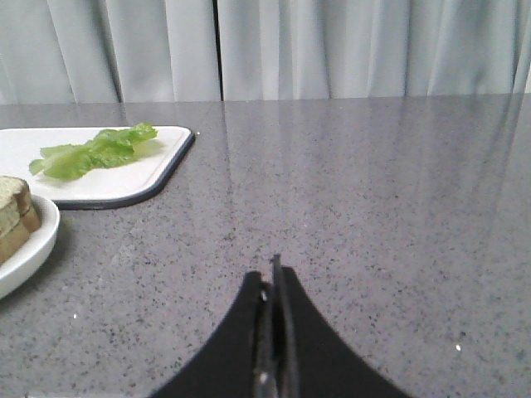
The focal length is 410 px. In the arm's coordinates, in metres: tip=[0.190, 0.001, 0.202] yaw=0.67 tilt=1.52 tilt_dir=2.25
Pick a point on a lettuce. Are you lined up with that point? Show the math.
Lettuce: pixel (111, 149)
Where the gripper would land if lowered vertically: below the picture
Offset right in the picture: about -0.184 m
Offset up in the picture: about 0.352 m
Picture right, in the arm's axes = (cos(yaw), sin(yaw)) = (cos(0.67), sin(0.67)) = (0.784, 0.621)
Picture up, in the arm's axes = (-sin(yaw), cos(yaw)) = (-0.621, 0.784)
Move = offset right * picture right + offset up * picture up = -0.184 * (0.784, 0.621) + 0.352 * (-0.621, 0.784) = (-0.363, 0.162) m
New position = tip + move = (0.190, 0.001) + (-0.363, 0.162) = (-0.173, 0.163) m
Length of the move = sqrt((-0.363)^2 + 0.162^2) = 0.398 m
Lined up (within 0.02 m)? 0.398 >= 0.02, so no
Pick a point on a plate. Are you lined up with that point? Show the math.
Plate: pixel (21, 265)
Where the gripper would land if lowered vertically: below the picture
Offset right in the picture: about -0.164 m
Offset up in the picture: about 0.128 m
Picture right, in the arm's axes = (cos(yaw), sin(yaw)) = (cos(0.67), sin(0.67)) = (0.784, 0.621)
Picture up, in the arm's axes = (-sin(yaw), cos(yaw)) = (-0.621, 0.784)
Move = offset right * picture right + offset up * picture up = -0.164 * (0.784, 0.621) + 0.128 * (-0.621, 0.784) = (-0.208, -0.001) m
New position = tip + move = (0.190, 0.001) + (-0.208, -0.001) = (-0.018, 0.000) m
Length of the move = sqrt((-0.208)^2 + (-0.001)^2) = 0.208 m
Lined up (within 0.02 m)? 0.208 >= 0.02, so no
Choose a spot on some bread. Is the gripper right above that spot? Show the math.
Bread: pixel (19, 219)
Where the gripper would land if lowered vertically: below the picture
Offset right in the picture: about -0.198 m
Offset up in the picture: about 0.189 m
Picture right, in the arm's axes = (cos(yaw), sin(yaw)) = (cos(0.67), sin(0.67)) = (0.784, 0.621)
Picture up, in the arm's axes = (-sin(yaw), cos(yaw)) = (-0.621, 0.784)
Move = offset right * picture right + offset up * picture up = -0.198 * (0.784, 0.621) + 0.189 * (-0.621, 0.784) = (-0.273, 0.025) m
New position = tip + move = (0.190, 0.001) + (-0.273, 0.025) = (-0.083, 0.026) m
Length of the move = sqrt((-0.273)^2 + 0.025^2) = 0.274 m
Lined up (within 0.02 m)? 0.274 >= 0.02, so no
